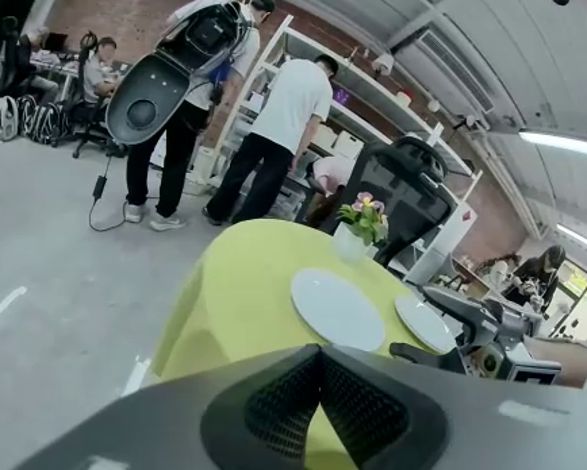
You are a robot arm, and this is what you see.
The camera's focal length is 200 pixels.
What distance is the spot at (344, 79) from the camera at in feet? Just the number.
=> 6.4
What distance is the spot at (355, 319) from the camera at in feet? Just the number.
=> 0.8
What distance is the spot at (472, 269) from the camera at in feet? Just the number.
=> 9.4
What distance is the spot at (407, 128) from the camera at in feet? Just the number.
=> 7.3
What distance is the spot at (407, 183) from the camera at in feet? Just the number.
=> 2.4
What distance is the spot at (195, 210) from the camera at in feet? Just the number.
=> 5.7
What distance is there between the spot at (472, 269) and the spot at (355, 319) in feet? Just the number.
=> 13.4
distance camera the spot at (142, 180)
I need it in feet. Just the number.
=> 3.8
